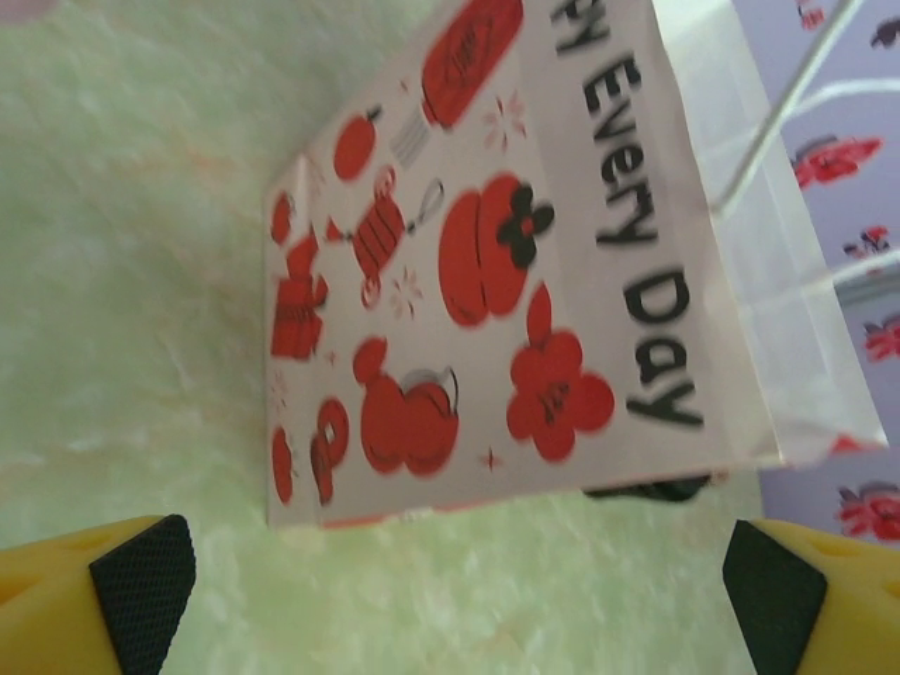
the paper bag located at (506, 267) lateral offset from jaws: Right 1.7 centimetres
forward end effector travel left to the paper bag located at (506, 267): 11.3 centimetres
